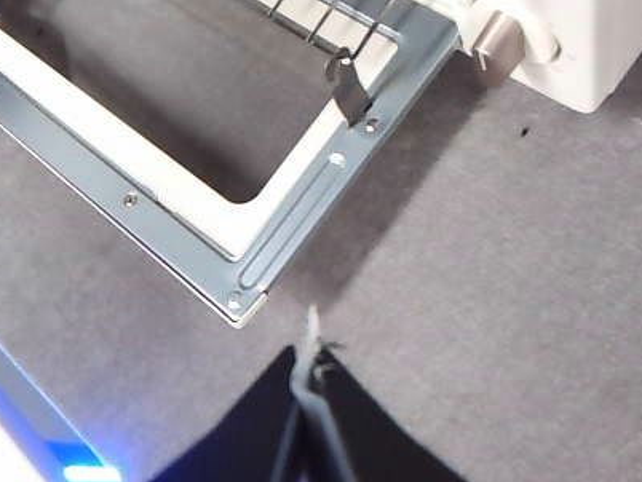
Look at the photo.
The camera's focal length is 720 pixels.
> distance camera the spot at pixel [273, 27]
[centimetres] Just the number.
39.5
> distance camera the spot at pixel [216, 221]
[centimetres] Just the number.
34.5
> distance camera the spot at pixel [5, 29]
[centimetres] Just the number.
46.1
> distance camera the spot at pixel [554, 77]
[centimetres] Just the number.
28.5
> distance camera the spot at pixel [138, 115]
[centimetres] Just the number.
41.3
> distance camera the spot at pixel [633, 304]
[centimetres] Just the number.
30.8
